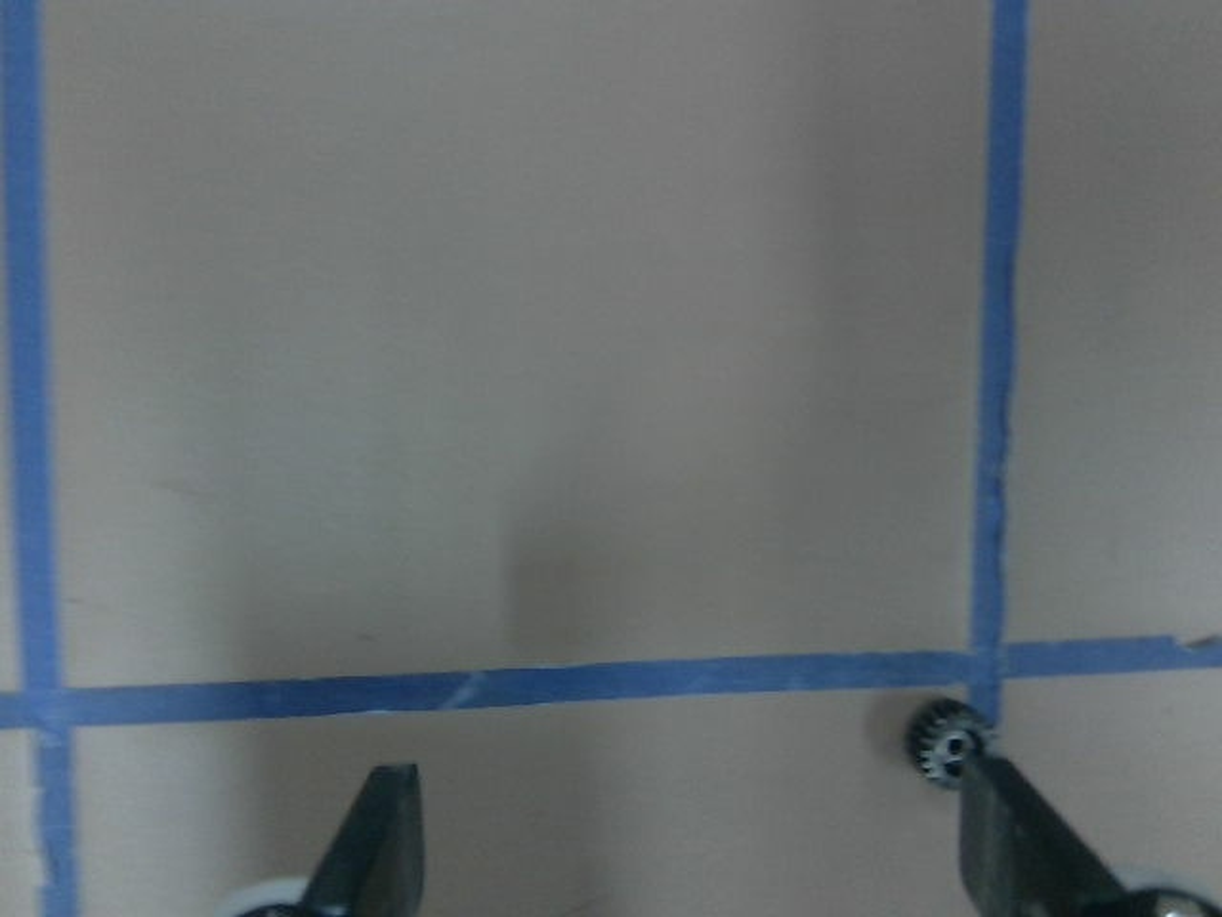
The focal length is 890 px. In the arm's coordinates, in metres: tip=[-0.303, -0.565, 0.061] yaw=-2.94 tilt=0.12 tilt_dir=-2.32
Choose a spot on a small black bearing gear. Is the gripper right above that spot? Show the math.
Small black bearing gear: at (948, 730)
Spot straight below the gripper: (639, 668)
Gap right in the image ≈ 0.082 m
Gap up in the image ≈ -0.019 m
Image right, in the arm's axes = (cos(yaw), sin(yaw)) = (cos(-2.94), sin(-2.94)) = (-0.980, -0.200)
Image up, in the arm's axes = (-sin(yaw), cos(yaw)) = (0.200, -0.980)
Move = gap right * image right + gap up * image up = 0.082 * (-0.980, -0.200) + (-0.019) * (0.200, -0.980) = (-0.084, 0.002) m
Target = tip + move = (-0.303, -0.565) + (-0.084, 0.002) = (-0.387, -0.563) m
Distance to move = sqrt((-0.084)^2 + 0.002^2) = 0.084 m
Lined up (within 0.02 m)? 0.084 >= 0.02, so no
